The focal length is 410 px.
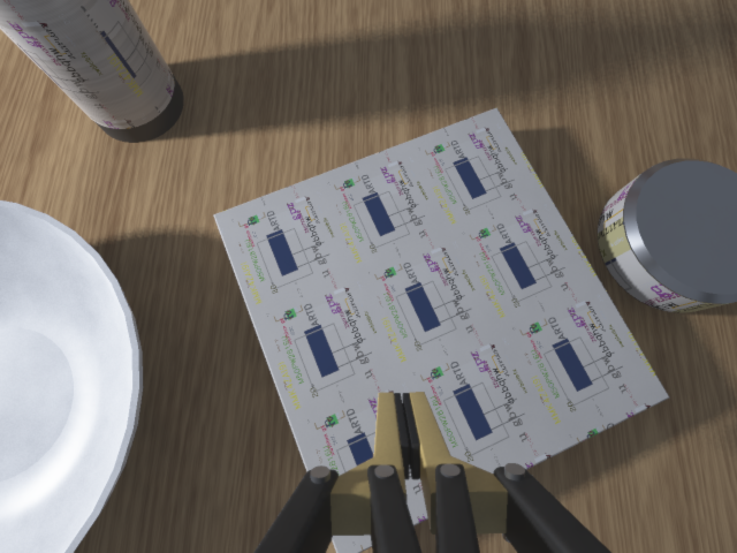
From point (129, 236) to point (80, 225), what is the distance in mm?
32

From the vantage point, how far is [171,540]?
0.686ft

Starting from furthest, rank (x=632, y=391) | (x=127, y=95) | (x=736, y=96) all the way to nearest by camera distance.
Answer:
1. (x=736, y=96)
2. (x=127, y=95)
3. (x=632, y=391)

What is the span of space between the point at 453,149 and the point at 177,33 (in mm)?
214

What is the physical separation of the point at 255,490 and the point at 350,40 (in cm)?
29.3

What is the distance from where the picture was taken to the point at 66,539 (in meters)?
0.180

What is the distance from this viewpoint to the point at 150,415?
0.737 ft

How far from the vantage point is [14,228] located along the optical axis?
0.215 metres

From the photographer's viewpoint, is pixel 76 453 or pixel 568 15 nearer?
pixel 76 453

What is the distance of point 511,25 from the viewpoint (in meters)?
0.298

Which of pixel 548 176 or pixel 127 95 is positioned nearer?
pixel 127 95

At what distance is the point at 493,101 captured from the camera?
0.280 meters

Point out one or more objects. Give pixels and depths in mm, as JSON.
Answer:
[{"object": "can", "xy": [674, 236], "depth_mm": 219}, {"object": "box", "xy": [434, 307], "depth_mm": 215}]

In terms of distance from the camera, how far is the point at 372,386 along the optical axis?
204 mm

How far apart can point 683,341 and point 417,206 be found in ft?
0.571

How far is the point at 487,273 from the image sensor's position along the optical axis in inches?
8.69

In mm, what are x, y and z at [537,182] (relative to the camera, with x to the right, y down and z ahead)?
(96, -54, 235)

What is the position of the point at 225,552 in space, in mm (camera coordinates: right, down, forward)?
(-72, 139, 208)
